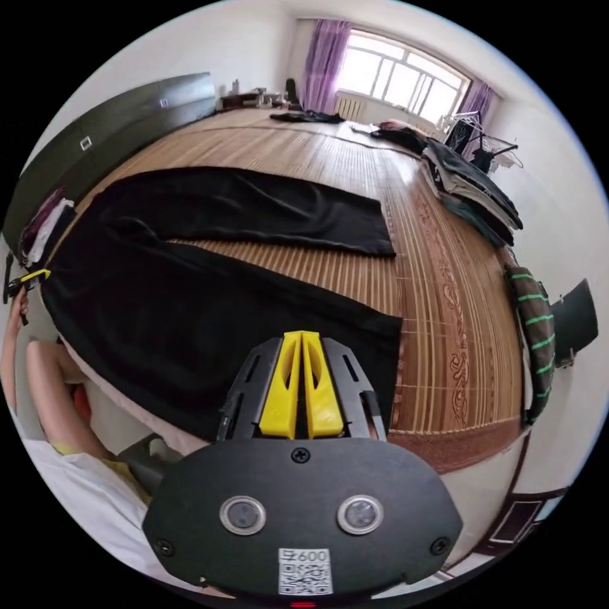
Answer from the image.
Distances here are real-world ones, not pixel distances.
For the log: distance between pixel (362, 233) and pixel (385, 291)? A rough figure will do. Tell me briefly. Somewhere around 12 cm.
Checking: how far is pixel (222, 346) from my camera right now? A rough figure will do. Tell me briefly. Pixel (222, 346) sits about 18 cm away.
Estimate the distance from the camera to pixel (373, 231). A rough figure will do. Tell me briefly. Looks like 30 cm.
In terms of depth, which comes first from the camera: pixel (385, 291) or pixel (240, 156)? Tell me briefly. Pixel (385, 291) is nearer.
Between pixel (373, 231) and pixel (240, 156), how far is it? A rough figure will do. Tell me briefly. Close to 45 cm.
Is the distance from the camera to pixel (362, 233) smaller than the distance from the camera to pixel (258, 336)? no
